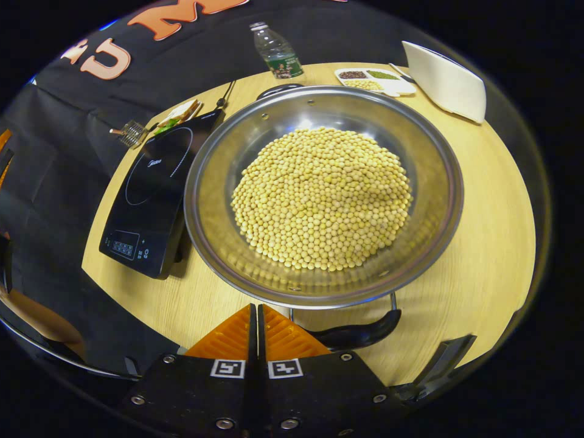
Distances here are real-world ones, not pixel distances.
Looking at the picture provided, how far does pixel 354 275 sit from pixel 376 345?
0.311 feet

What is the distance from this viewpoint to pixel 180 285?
0.218 metres

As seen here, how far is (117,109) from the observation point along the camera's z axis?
493 mm

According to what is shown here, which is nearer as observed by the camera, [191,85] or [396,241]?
[396,241]

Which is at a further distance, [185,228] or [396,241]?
[185,228]

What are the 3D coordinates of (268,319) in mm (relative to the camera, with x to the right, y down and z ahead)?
(-12, 73, 108)

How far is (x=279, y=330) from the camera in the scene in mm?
95

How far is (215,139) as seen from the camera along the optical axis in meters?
0.209

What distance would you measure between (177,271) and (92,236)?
0.439 m

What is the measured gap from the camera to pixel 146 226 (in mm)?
212

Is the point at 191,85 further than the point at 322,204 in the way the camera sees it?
Yes

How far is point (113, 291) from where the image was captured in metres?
0.241

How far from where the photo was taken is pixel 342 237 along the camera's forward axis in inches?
7.18

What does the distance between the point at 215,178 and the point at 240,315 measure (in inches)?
6.95

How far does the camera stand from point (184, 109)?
14.95 inches

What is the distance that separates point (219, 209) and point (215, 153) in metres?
0.080

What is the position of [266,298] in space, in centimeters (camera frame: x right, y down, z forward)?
(-1.6, 6.6, 13.0)
